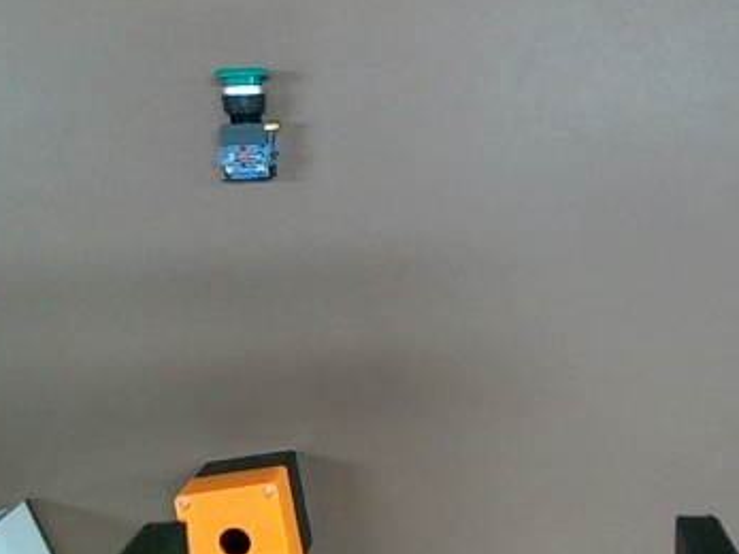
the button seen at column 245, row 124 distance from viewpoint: 0.588m
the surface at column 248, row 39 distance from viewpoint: 0.601m
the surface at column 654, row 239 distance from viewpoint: 0.582m
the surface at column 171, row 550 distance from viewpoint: 0.150m
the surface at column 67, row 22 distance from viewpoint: 0.616m
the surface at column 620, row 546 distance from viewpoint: 0.621m
